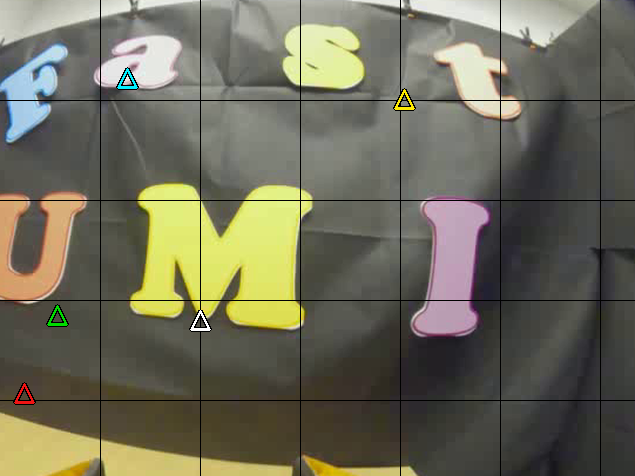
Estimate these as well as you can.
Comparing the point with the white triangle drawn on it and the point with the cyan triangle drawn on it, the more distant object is the point with the cyan triangle drawn on it.
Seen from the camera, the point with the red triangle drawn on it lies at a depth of 61.2 centimeters.
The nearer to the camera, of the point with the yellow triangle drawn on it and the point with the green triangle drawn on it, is the point with the green triangle drawn on it.
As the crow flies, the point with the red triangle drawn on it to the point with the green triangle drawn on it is 24.6 centimeters.
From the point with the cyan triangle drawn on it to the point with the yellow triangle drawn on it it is 70.7 centimeters.
